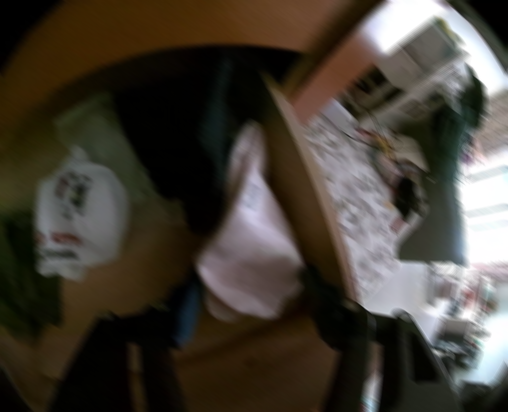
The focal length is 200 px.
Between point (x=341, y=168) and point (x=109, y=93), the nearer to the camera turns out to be point (x=109, y=93).
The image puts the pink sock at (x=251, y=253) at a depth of 0.101 m.
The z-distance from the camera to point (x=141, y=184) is 0.124 m.
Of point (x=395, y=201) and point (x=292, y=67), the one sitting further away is point (x=395, y=201).
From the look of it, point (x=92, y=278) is 0.111 m from the camera.
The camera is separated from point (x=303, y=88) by 0.110 m.
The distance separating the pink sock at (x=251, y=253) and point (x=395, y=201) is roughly 0.617 m.
